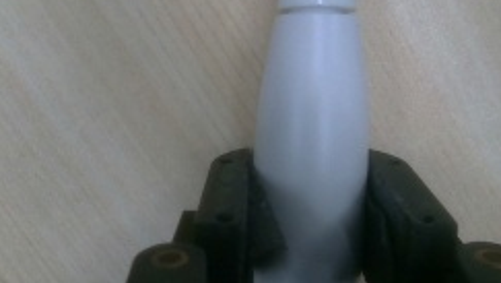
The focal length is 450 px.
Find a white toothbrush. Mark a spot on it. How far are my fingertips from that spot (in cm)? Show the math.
Where the fingertips would meet: at (298, 180), depth: about 11.2 cm
White toothbrush: at (308, 124), depth: about 8.1 cm
Ahead = object depth - fingertip depth = 8.1 - 11.2 = -3.1 cm
Right of the fingertips: about -0.1 cm
Down from the fingertips: about -1.2 cm
Straight-line distance = sqrt(ahead^2 + right^2 + down^2) = sqrt((-3.1)^2 + (-0.1)^2 + (-1.2)^2) = 3.3 cm
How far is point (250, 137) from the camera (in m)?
0.103
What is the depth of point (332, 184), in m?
0.084
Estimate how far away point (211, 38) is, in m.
0.106
